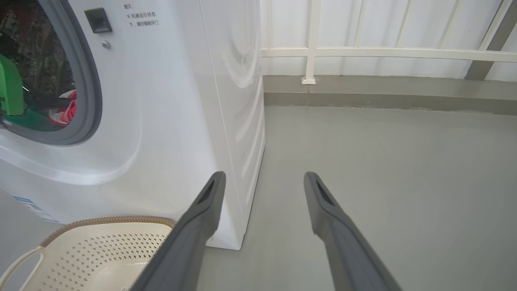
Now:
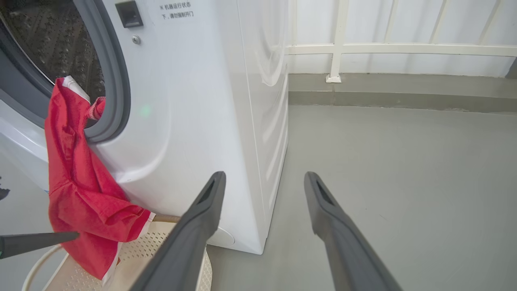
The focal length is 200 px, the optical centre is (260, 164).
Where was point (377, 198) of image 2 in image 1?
[348, 192]
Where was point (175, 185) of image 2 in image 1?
[149, 186]
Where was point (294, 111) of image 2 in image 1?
[271, 112]
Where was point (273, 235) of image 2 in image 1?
[251, 231]
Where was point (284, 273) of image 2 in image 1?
[262, 266]
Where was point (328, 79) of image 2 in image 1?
[303, 81]
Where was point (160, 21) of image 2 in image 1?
[127, 28]
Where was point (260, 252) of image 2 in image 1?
[238, 248]
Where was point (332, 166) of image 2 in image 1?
[307, 164]
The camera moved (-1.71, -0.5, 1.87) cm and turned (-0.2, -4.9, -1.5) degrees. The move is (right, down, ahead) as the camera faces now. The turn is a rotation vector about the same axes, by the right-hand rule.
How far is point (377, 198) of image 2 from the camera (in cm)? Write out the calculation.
Same point in image 1: (348, 192)
Lens distortion: small
Without the rotation = (348, 192) rotated by (0.2, 4.9, 1.5) degrees = (368, 195)
Shift in x = 368 - 377 = -9 px, too small to triangulate
Depth by eye: about 58.9 cm
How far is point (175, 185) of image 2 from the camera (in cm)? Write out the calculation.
Same point in image 1: (149, 186)
Lens distortion: small
Without the rotation = (149, 186) rotated by (0.2, 4.9, 1.5) degrees = (170, 182)
Shift in x = 170 - 175 = -5 px, too small to triangulate
Depth by eye: about 33.8 cm
